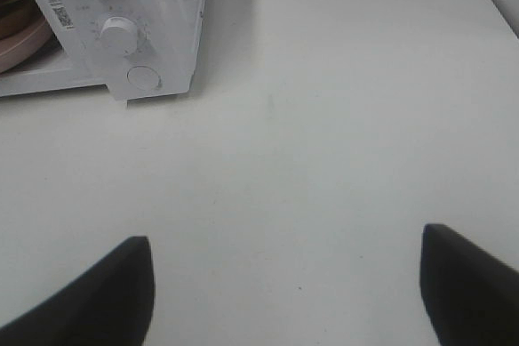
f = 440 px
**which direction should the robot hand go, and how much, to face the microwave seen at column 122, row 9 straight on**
Left: 15 centimeters and up: 4 centimeters

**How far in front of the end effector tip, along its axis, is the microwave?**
38 centimeters

